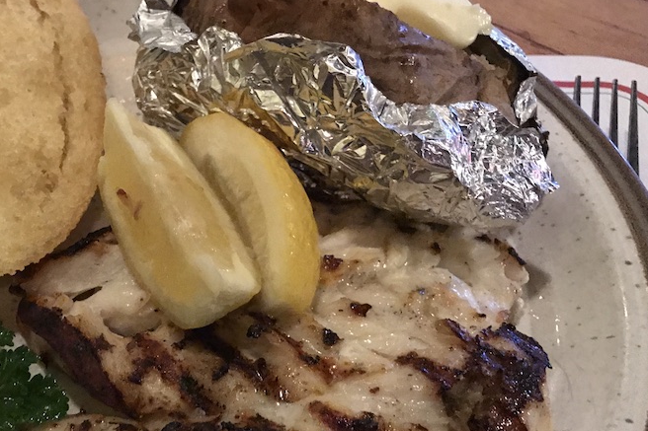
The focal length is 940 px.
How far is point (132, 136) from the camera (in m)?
0.28
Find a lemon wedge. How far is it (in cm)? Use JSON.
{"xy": [171, 224], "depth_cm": 26.2}
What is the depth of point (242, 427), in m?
0.25
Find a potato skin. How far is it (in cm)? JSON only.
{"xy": [352, 28], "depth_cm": 27.8}
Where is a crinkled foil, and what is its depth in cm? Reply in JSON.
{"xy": [350, 120], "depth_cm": 27.3}
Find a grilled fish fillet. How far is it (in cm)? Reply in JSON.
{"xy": [269, 427], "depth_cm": 25.0}
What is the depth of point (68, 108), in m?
0.33
